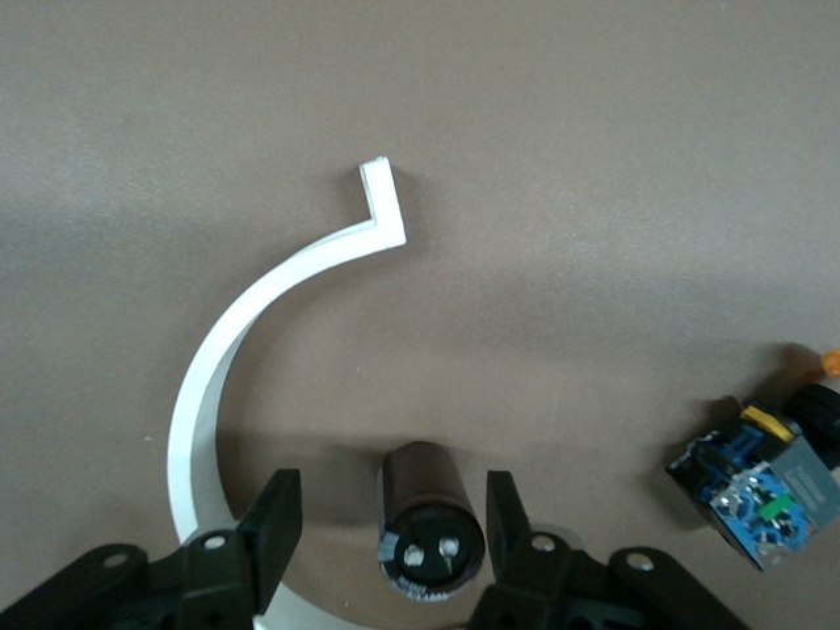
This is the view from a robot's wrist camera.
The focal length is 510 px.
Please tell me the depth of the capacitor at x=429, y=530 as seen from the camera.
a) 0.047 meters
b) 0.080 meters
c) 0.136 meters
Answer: c
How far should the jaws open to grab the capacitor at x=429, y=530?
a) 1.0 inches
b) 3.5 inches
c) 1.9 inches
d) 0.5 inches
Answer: a
